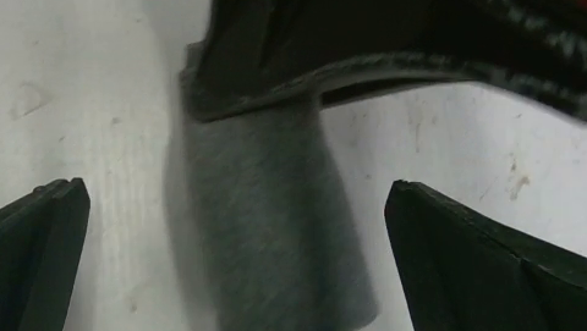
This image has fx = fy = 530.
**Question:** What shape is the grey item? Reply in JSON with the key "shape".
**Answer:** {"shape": "elongated, roughly rectangular"}

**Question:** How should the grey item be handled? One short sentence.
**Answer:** Grip it gently across its sides, keeping clear of the black object over its top end.

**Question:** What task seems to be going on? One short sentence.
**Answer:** A grey item on a pale surface seems to be being gripped or moved, with a black object over its top end.

**Question:** Now find how far the point at <470, 12> is from the spot at <281, 250>. Tell me briefly.
**Answer:** It comes to 8.2 centimeters.

